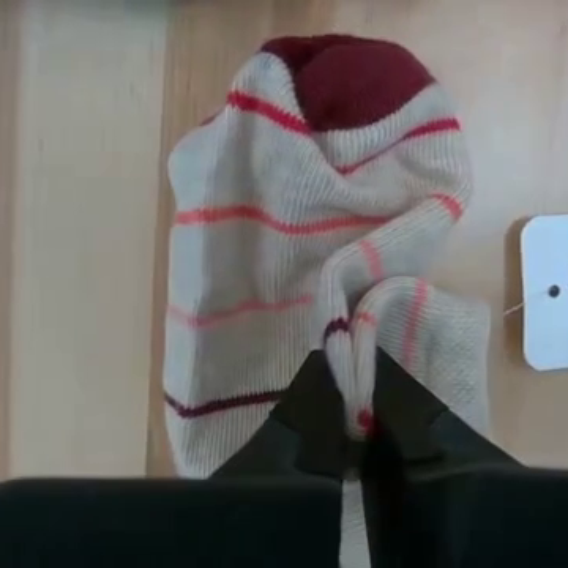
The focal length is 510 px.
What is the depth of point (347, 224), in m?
0.11
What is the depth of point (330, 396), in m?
0.08
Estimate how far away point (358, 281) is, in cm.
10.9
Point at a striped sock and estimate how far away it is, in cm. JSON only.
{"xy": [324, 183], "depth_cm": 10.8}
